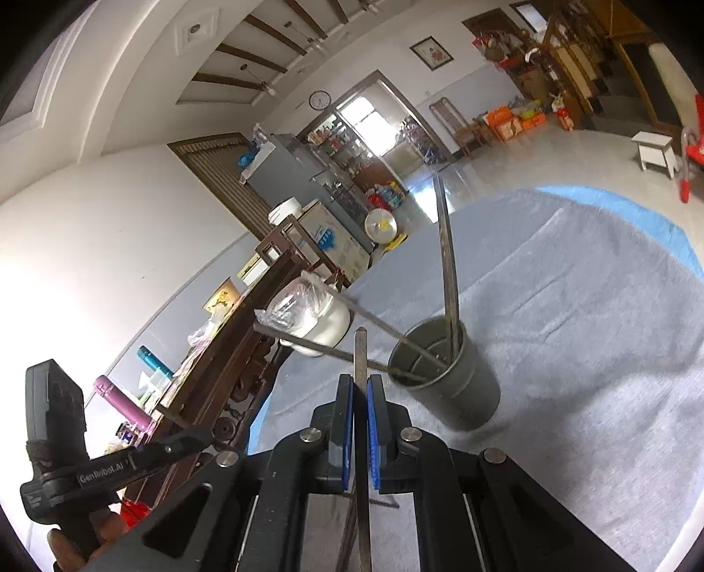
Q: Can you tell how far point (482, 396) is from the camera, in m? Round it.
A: 0.22 metres
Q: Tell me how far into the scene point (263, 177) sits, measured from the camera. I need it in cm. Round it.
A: 266 centimetres
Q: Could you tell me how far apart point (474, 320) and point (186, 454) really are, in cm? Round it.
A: 36 centimetres
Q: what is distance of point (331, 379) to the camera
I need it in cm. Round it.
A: 51 centimetres
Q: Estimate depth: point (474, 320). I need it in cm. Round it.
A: 35 centimetres
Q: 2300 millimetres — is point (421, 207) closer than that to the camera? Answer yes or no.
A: no
